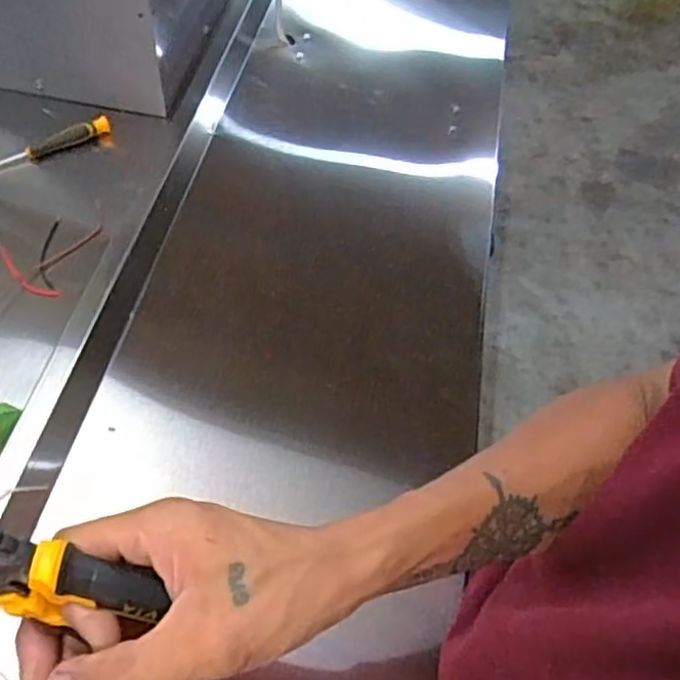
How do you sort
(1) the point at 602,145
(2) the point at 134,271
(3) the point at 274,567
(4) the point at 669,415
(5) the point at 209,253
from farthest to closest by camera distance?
(1) the point at 602,145, (5) the point at 209,253, (2) the point at 134,271, (4) the point at 669,415, (3) the point at 274,567

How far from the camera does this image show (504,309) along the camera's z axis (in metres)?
1.859

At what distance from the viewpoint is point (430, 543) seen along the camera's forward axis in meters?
0.334

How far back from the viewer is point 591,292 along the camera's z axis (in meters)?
1.962

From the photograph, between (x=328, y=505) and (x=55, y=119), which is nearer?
(x=328, y=505)

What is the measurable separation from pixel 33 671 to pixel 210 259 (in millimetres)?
434

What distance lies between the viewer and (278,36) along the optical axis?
0.813 meters

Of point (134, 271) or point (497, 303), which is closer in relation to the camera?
point (134, 271)

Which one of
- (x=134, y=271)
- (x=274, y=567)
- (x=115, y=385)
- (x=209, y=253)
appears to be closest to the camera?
(x=274, y=567)

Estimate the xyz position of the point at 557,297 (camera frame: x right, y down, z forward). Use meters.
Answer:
(0.609, -0.122, 1.928)

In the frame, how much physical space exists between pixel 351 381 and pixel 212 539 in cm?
36.7

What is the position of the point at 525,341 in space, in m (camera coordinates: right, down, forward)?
(0.488, 0.002, 1.812)

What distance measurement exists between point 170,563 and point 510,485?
0.184m

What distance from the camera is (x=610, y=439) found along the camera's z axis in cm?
38.5

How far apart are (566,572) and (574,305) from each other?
1657 mm

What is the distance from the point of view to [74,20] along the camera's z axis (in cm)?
59.1

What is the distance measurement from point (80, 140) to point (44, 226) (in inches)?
10.94

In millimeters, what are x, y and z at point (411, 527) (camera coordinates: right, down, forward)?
(33, 89, 329)

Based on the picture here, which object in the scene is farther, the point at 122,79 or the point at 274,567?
the point at 122,79

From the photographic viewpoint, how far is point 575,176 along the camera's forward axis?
2229 mm

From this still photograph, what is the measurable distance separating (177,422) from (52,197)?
0.444 meters

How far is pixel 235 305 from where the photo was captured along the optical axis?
0.650m

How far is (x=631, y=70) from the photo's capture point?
8.474ft
